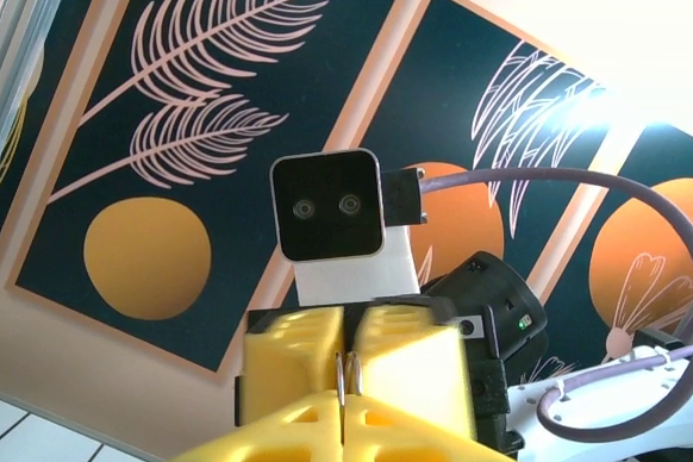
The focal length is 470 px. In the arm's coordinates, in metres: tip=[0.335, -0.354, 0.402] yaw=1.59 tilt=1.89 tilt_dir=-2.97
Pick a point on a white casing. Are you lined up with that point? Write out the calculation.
White casing: at (603, 404)
Where the gripper would land if lowered straight down: (339, 418)
Error right in the picture ≈ 0.202 m
Error up in the picture ≈ 0.211 m
Picture right, in the arm's axes = (cos(yaw), sin(yaw)) = (cos(1.59), sin(1.59)) = (-0.019, 1.000)
Picture up, in the arm's axes = (-sin(yaw), cos(yaw)) = (-1.000, -0.019)
Move = error right * picture right + error up * picture up = 0.202 * (-0.019, 1.000) + 0.211 * (-1.000, -0.019) = (-0.215, 0.198) m
Target = tip + move = (0.335, -0.354) + (-0.215, 0.198) = (0.120, -0.156) m
Length of the move = sqrt((-0.215)^2 + 0.198^2) = 0.292 m
Lined up (within 0.02 m)? 0.292 >= 0.02, so no
